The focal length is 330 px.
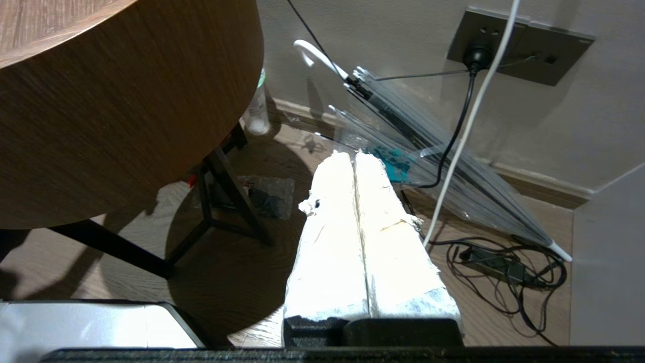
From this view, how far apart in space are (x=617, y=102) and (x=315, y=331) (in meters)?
0.645

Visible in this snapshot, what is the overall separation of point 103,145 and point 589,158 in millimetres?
765

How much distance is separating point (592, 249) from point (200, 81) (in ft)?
2.545

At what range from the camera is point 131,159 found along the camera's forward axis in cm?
25.3

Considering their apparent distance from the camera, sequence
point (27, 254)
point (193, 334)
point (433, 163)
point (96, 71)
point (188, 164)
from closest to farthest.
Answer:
point (96, 71), point (188, 164), point (193, 334), point (433, 163), point (27, 254)

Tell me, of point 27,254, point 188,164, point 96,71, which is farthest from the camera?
point 27,254

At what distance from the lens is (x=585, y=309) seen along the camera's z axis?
0.621 metres

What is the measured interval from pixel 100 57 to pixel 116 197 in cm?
13.3

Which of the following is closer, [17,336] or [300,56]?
[17,336]

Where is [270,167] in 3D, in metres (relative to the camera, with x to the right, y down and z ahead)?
(-0.135, -0.042, 0.830)

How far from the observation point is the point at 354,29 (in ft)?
1.818

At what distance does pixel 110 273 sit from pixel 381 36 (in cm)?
73.8

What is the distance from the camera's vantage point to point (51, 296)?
0.694 m

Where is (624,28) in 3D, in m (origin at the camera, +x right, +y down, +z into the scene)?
(0.380, -0.196, 0.405)

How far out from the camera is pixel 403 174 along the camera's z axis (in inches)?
25.75

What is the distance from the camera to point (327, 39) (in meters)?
0.593

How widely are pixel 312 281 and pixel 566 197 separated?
846 mm

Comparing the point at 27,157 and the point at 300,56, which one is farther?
the point at 300,56

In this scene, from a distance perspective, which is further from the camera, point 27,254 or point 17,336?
point 27,254

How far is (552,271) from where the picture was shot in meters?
0.690

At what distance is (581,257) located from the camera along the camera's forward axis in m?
0.671

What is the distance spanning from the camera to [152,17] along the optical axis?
19.6cm

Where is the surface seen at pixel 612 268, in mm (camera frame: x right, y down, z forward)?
(522, 153, 579)
